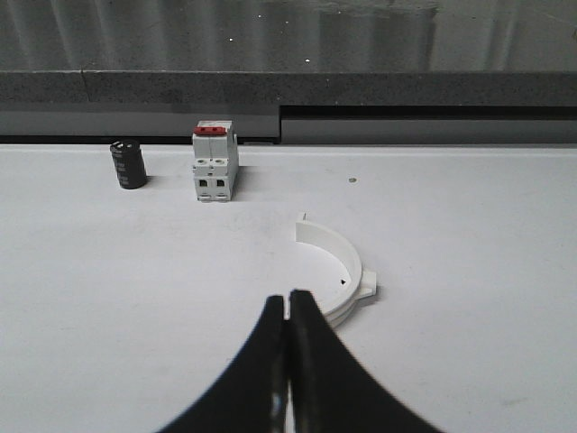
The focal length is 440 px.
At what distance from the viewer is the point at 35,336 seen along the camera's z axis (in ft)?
1.04

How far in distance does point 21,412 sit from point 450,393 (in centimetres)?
25.9

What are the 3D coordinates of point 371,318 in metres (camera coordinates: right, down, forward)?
(0.063, 0.082, 0.325)

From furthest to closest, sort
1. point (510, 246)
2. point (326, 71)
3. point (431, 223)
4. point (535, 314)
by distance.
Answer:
point (326, 71)
point (431, 223)
point (510, 246)
point (535, 314)

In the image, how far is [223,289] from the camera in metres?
0.35

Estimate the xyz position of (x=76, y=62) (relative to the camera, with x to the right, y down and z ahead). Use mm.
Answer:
(-255, -175, 546)

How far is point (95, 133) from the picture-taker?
0.59 metres

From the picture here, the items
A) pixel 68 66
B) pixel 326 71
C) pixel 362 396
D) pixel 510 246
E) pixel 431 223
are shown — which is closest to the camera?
pixel 362 396

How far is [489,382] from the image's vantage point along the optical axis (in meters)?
0.28

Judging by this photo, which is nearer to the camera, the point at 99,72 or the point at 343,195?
the point at 343,195

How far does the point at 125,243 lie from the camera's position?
404 millimetres

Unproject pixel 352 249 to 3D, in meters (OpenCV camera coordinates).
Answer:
(0.055, 0.035, 0.360)

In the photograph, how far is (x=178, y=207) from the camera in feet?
1.48

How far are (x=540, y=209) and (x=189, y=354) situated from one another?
35.9cm

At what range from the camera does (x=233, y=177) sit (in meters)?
0.47

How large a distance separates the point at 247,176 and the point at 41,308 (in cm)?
24.3

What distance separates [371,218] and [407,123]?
179 mm

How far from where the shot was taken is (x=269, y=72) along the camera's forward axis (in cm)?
50.5

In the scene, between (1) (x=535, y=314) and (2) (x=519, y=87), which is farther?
(2) (x=519, y=87)

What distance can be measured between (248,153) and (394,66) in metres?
0.20

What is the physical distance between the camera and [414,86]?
50.2cm

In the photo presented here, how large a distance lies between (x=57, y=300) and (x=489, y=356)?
31.6 cm

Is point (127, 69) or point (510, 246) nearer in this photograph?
point (510, 246)
